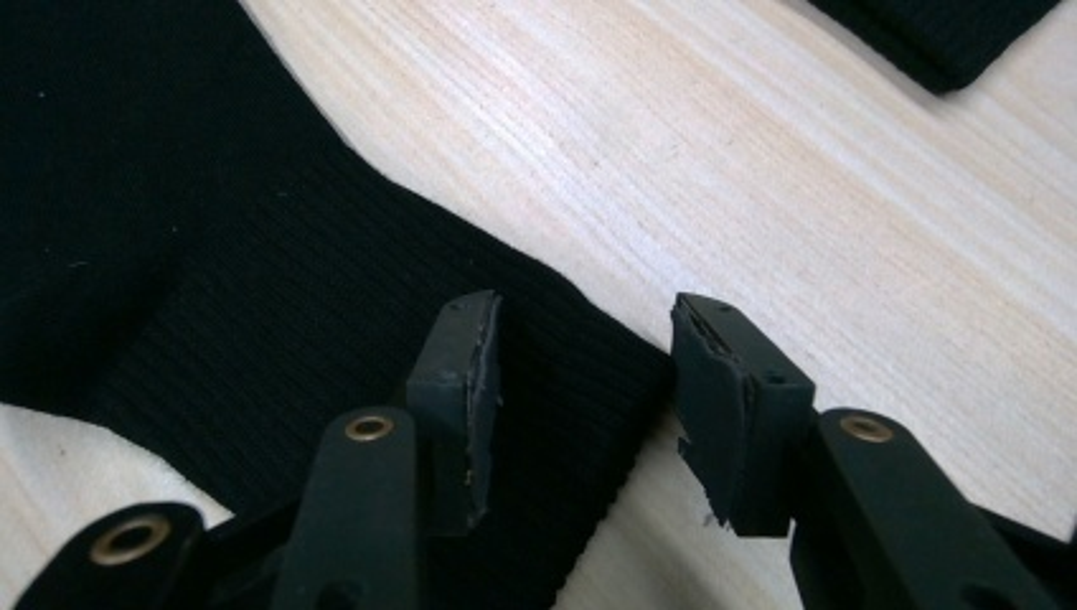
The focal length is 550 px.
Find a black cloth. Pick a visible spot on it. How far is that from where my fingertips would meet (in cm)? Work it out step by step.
Where the fingertips would meet: at (581, 336), depth ≈ 11.2 cm
Black cloth: at (229, 273), depth ≈ 10.4 cm
Forward = object depth − fingertip depth = 10.4 − 11.2 = -0.8 cm
Right of the fingertips ≈ -6.7 cm
Down from the fingertips ≈ -1.2 cm
Straight-line distance = √(forward² + right² + down²) = √((-0.8)² + (-6.7)² + (-1.2)²) = 6.9 cm
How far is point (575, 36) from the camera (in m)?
0.141
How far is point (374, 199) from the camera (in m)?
0.115
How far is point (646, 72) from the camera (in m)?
0.137
